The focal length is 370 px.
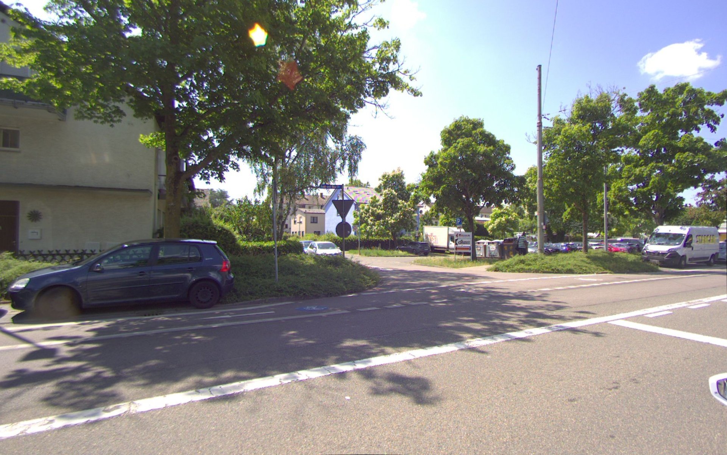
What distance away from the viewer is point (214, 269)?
853 cm

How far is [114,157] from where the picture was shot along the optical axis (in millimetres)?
15656

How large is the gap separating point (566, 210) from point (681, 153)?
967cm

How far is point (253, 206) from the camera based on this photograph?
22.2m

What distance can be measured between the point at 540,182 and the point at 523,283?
500 inches

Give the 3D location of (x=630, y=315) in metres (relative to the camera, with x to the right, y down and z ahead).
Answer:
(4.88, 1.51, 6.89)

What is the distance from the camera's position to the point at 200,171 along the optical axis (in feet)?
37.6

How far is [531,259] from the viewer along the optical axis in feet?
62.5

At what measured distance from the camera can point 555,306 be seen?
25.8ft

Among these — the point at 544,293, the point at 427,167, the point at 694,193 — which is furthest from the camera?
the point at 694,193

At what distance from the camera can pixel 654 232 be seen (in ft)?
80.1

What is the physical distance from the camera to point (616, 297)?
8.92m

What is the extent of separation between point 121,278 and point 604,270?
19347 millimetres

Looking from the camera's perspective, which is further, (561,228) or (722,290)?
(561,228)

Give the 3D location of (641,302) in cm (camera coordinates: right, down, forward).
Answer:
(611, 154, 827)

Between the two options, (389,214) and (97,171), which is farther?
(389,214)

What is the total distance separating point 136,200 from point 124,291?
995 centimetres

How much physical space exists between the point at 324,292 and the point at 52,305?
5830mm

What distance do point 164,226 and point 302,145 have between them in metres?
8.17

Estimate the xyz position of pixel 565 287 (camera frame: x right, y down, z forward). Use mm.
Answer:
(5859, 1609, 10966)

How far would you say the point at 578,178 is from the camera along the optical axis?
67.3 feet

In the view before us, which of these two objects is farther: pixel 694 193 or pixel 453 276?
pixel 694 193

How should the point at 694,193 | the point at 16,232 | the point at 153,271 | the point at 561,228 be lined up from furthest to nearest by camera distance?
the point at 561,228, the point at 694,193, the point at 16,232, the point at 153,271
